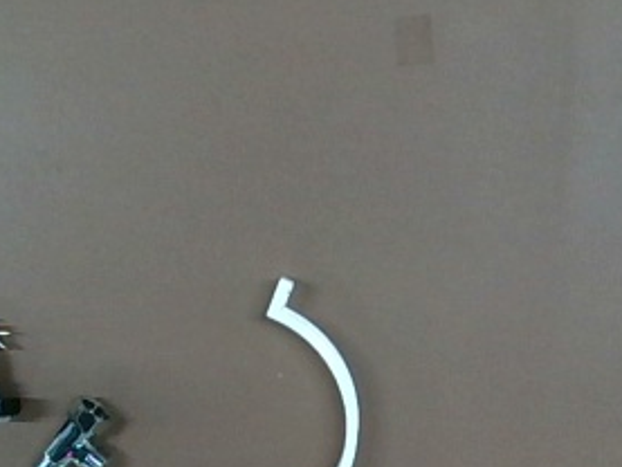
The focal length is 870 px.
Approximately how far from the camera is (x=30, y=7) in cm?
56.4

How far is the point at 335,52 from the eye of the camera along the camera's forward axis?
553 millimetres

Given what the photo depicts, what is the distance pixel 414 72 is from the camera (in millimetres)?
550

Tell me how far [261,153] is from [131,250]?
10.4cm

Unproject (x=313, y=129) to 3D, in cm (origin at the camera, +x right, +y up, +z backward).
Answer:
(0.2, 6.4, -55.4)

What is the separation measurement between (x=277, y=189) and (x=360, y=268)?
72mm

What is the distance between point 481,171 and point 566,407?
0.159m

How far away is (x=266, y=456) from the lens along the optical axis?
55.5 cm

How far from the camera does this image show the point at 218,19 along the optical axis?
0.557 meters

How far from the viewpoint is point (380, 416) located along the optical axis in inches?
21.70

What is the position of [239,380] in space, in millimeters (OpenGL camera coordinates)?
(-46, -95, -557)

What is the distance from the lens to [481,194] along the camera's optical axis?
0.548 m

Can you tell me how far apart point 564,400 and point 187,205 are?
0.270 metres

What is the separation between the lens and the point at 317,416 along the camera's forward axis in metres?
0.554

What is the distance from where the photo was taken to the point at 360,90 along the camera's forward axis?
1.811ft

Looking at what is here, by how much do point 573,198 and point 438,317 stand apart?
11.2 cm

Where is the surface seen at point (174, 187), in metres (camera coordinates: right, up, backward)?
(-0.086, 0.028, -0.559)

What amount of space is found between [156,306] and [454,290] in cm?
19.1
